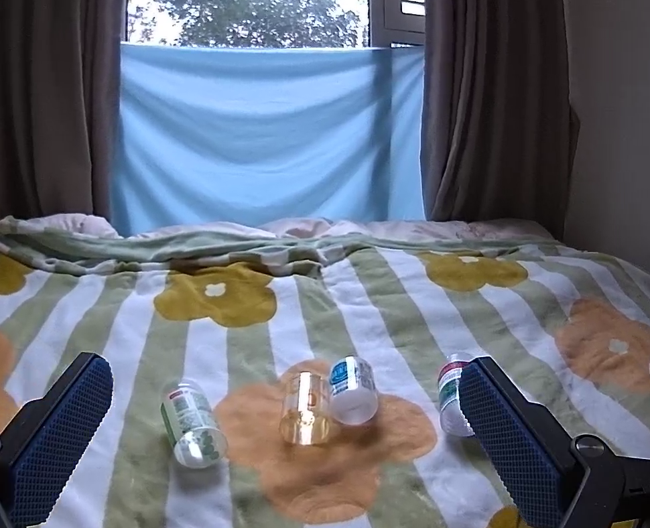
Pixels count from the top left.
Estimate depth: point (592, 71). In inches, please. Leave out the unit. 42.2
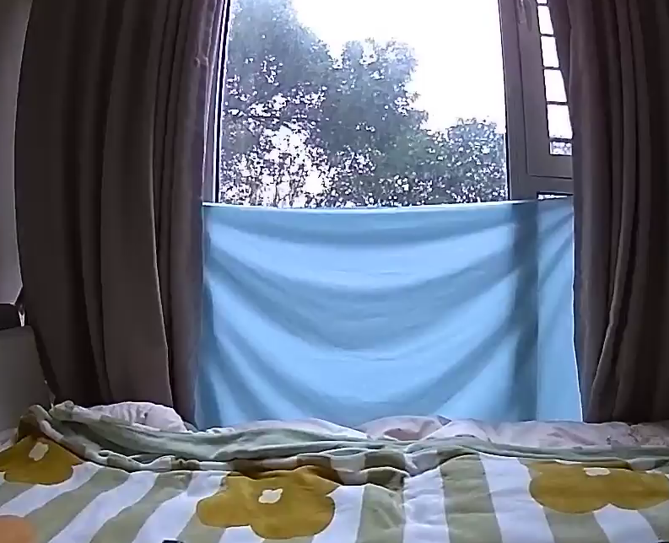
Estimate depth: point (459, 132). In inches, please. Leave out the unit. 56.3
